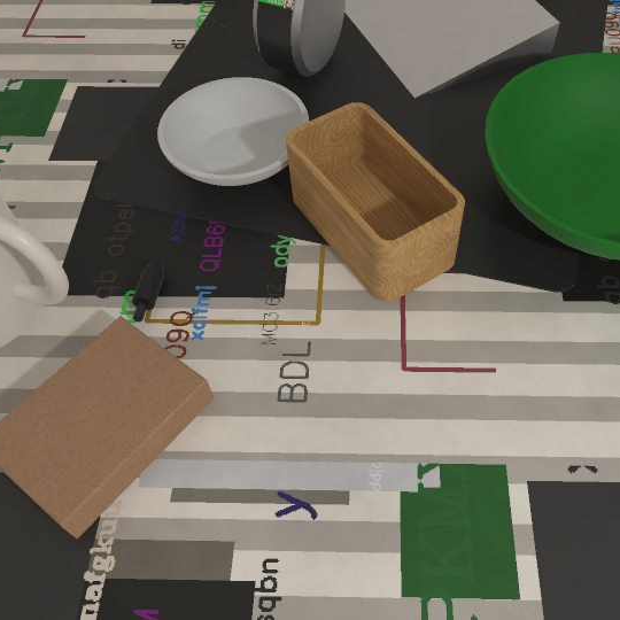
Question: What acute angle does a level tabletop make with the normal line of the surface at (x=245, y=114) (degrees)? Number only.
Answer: 51

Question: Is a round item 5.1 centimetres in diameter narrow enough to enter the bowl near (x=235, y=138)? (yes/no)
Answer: yes

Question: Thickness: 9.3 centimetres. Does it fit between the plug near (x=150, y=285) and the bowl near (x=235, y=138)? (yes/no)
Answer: no

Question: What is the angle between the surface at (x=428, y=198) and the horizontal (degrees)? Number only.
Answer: 90

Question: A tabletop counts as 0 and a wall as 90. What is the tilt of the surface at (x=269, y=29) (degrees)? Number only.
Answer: 77

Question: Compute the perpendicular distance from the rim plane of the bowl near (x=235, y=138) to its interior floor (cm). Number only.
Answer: 2.2

